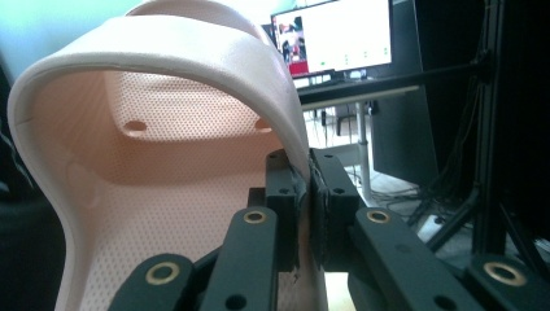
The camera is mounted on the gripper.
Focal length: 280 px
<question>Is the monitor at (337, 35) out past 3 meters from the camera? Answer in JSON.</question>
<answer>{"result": false}</answer>
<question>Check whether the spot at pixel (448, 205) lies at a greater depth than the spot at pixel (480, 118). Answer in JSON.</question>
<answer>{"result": true}</answer>
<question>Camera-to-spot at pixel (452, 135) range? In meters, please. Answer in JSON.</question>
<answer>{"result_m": 1.220}</answer>
